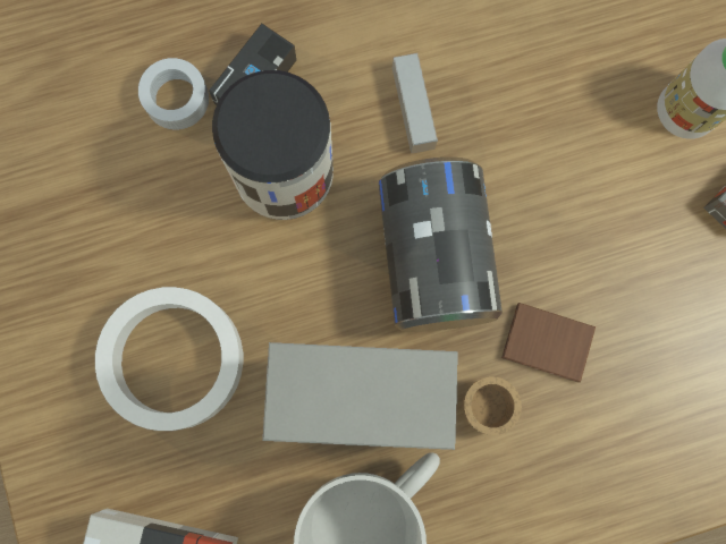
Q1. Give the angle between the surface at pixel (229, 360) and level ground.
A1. 0 deg.

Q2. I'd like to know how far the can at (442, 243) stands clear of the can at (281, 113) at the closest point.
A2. 3.5 cm.

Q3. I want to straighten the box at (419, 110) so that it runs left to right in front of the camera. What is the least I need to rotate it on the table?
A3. 78 deg.

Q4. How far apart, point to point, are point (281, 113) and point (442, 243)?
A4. 13.2 cm.

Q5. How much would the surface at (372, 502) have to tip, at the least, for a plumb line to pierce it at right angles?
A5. 0 deg.

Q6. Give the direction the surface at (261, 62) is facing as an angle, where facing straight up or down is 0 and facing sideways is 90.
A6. 0 deg.

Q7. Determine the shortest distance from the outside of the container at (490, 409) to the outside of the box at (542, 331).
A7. 1.7 cm.

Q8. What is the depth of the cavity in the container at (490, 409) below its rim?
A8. 2.2 cm.

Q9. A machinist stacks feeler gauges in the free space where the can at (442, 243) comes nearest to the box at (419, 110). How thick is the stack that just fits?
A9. 2.5 cm.

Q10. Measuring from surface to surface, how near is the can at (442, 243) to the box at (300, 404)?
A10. 2.1 cm.

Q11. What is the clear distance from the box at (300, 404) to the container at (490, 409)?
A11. 2.1 cm.

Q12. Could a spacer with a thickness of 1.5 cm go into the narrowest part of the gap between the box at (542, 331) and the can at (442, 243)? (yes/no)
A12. Yes.

